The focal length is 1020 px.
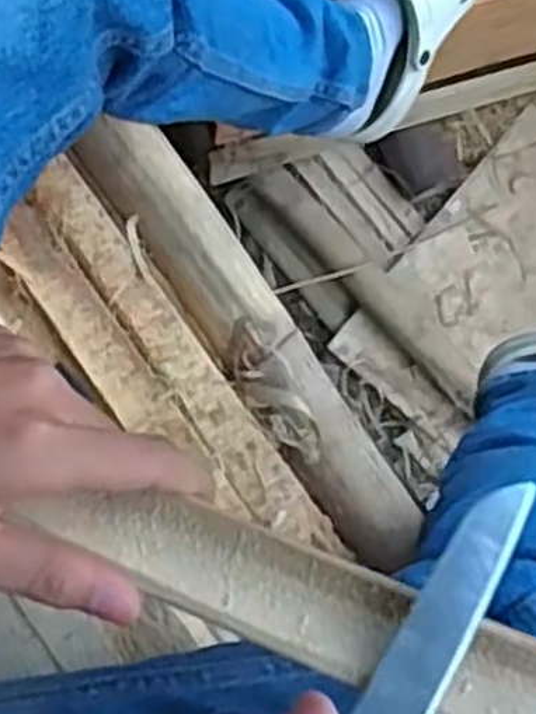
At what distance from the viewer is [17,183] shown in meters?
0.415

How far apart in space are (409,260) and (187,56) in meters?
0.766

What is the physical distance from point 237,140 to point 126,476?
2.621 feet

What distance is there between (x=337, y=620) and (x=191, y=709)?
7.9cm

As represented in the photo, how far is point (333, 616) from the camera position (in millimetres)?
319

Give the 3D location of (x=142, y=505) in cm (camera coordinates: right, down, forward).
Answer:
(-3.9, 4.5, 32.8)

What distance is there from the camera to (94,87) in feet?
1.365

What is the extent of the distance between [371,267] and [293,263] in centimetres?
9.4

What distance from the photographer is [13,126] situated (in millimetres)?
398

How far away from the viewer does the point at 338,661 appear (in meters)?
0.313

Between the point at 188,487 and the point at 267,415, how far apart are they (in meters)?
0.208

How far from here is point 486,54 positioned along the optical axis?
41.24 inches

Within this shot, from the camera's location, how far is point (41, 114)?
1.326ft

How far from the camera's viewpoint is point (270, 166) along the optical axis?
1139 millimetres

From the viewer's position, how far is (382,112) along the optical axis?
81.7 cm

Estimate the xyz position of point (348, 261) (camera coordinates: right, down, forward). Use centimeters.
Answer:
(9.3, -11.1, 116.4)

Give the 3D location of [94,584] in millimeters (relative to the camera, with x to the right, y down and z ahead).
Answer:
(-51, 65, 314)

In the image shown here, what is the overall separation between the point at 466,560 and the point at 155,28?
25.9 cm
